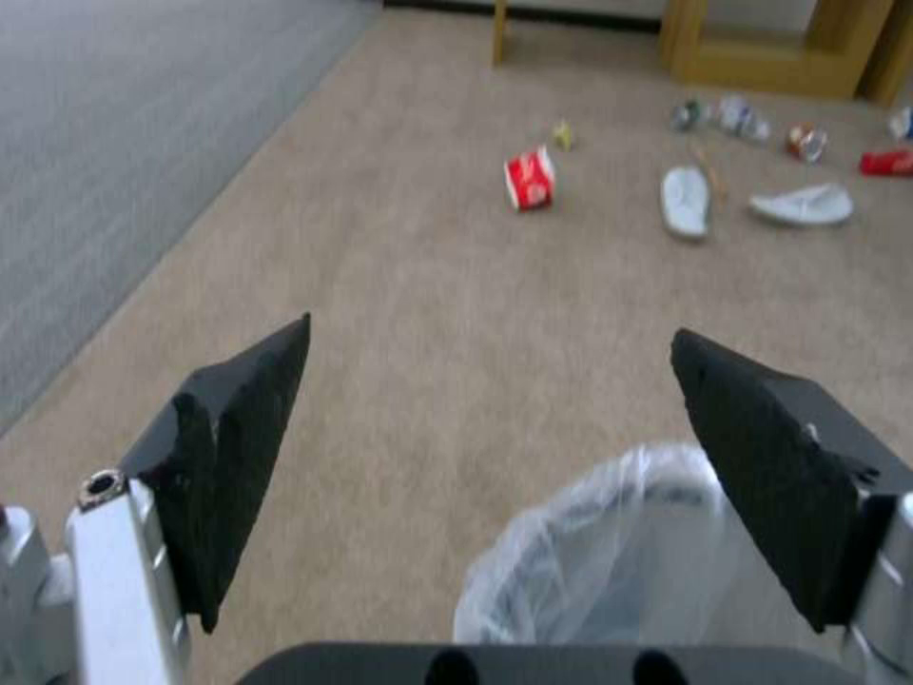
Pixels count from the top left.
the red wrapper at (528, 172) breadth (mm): 102
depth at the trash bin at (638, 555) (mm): 272
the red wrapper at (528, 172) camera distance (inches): 40.1
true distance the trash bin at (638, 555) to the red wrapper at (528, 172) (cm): 83.9
